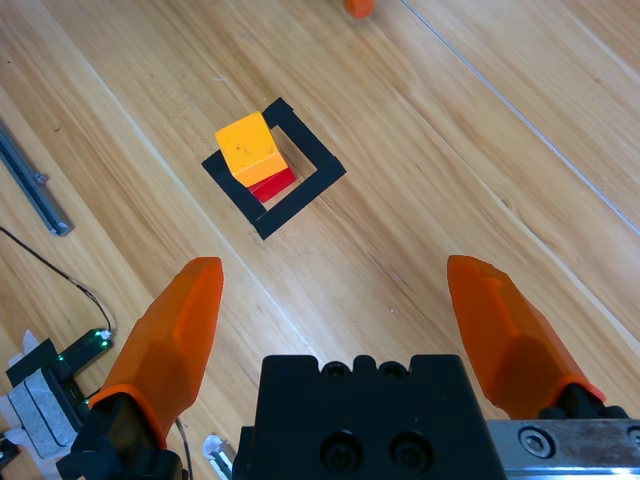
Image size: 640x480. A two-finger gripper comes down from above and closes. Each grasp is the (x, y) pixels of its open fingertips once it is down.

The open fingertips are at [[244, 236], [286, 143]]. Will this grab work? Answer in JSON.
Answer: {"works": false, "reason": "slips"}

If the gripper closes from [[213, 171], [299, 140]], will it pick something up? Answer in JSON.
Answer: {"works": true}

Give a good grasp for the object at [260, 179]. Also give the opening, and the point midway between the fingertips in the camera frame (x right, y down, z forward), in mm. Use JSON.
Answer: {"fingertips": [[224, 174], [290, 141]], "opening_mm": 63, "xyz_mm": [-53, -76, 331]}

